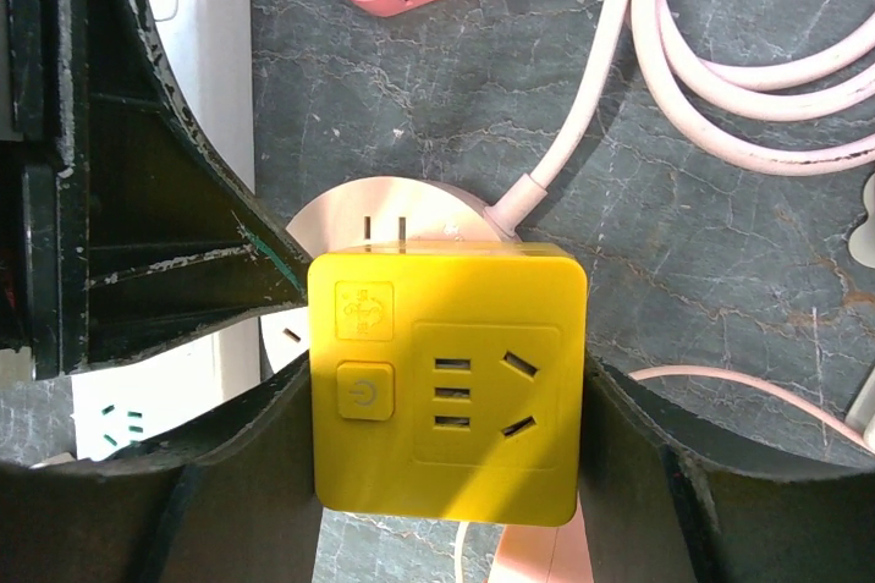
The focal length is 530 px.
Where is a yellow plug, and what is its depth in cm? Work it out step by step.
Pixel: (447, 319)
Opposite edges: (313, 378), (580, 385)
Apparent span = √((580 − 313)² + (385 − 378)²) = 267 px
Physical span ≈ 5.7 cm
Depth = focal length × physical span / apparent span = 530 × 5.7 / 267 = 11.3 cm
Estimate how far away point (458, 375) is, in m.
0.112
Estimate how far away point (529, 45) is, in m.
0.184
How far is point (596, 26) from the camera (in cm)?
17.7
